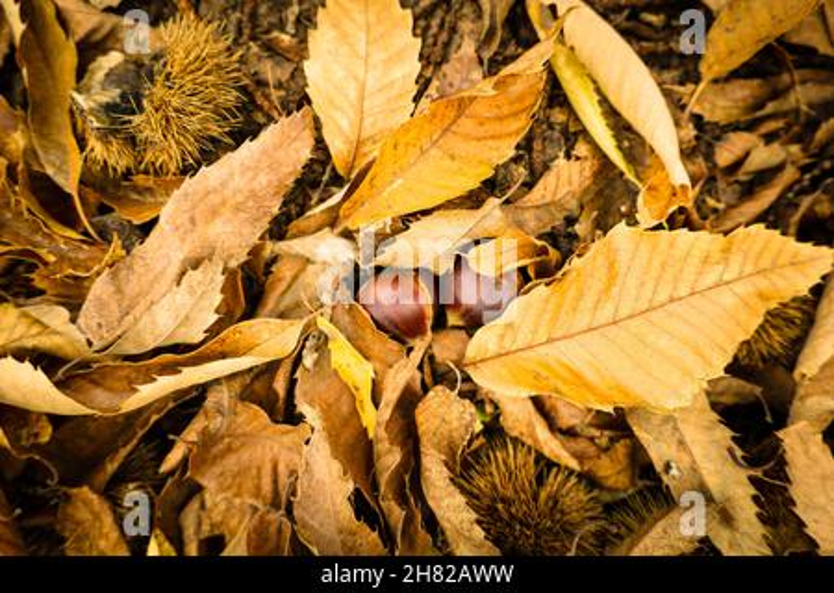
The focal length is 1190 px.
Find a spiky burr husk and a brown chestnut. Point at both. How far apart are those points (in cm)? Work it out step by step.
Spiky burr husk: pixel (162, 102), depth ≈ 41.5 cm
Brown chestnut: pixel (399, 302), depth ≈ 42.3 cm
Offset across the image ≈ 10.8 cm
Depth offset = 42.3 - 41.5 = 0.8 cm
Distance = sqrt(offset across the image^2 + depth offset^2) = sqrt(10.8^2 + 0.8^2) = 10.8 cm
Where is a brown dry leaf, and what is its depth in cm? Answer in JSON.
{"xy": [201, 232], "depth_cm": 41.1}
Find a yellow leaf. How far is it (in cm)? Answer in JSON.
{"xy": [451, 145], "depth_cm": 41.2}
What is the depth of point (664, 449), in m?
0.431
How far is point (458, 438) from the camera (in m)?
0.421
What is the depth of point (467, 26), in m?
0.441
